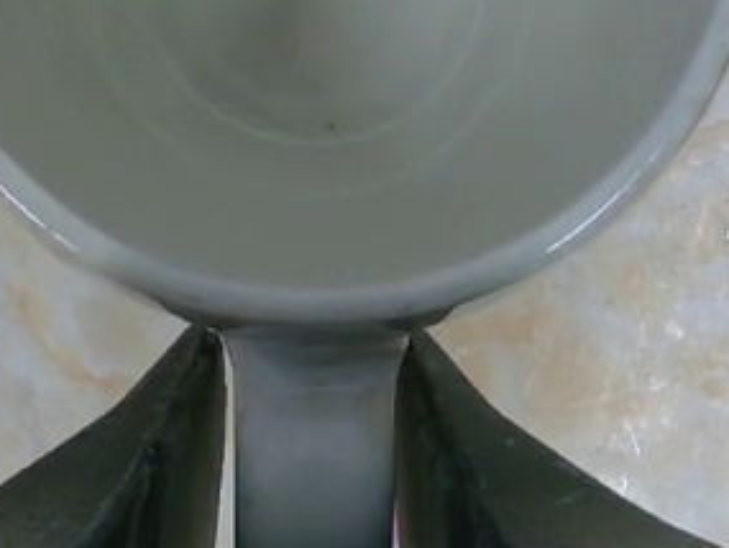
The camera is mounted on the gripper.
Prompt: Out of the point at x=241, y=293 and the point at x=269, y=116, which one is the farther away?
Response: My answer is the point at x=269, y=116.

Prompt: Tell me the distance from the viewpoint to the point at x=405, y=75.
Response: Maybe 153 millimeters.

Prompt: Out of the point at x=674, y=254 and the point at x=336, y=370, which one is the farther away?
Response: Probably the point at x=674, y=254.

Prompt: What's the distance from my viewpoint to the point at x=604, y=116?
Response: Approximately 94 millimeters.

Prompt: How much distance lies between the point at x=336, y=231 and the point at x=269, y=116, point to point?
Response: I'd say 57 millimeters.

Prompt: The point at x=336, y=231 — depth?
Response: 100 millimeters.

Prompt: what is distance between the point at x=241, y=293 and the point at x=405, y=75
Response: Just about 76 millimeters.

